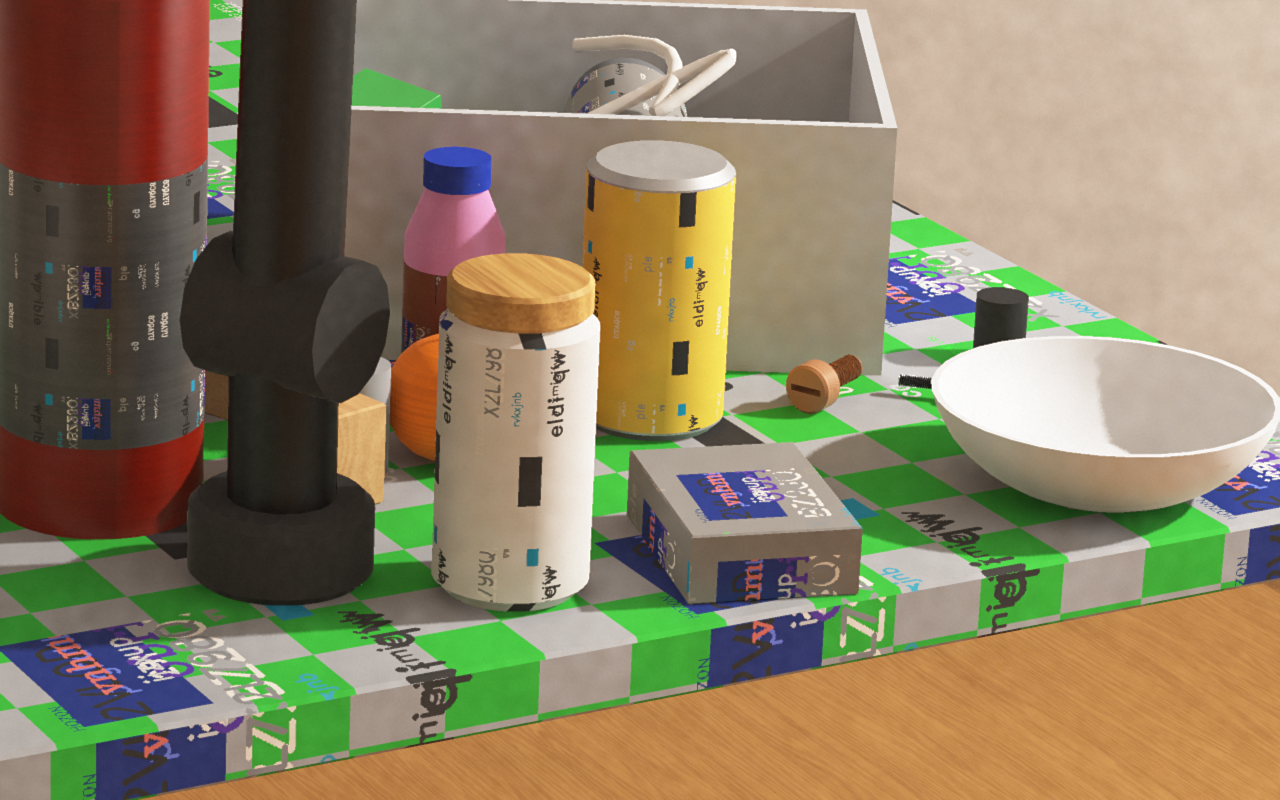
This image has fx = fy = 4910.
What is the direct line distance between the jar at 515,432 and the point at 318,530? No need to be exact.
0.1 metres
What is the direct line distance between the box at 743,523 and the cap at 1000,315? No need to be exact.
0.3 metres
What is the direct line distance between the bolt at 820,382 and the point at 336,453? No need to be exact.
0.3 metres
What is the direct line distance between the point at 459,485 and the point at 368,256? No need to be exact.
0.3 metres
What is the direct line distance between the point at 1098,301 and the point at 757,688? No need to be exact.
0.8 metres
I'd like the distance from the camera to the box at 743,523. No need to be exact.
2.0 metres
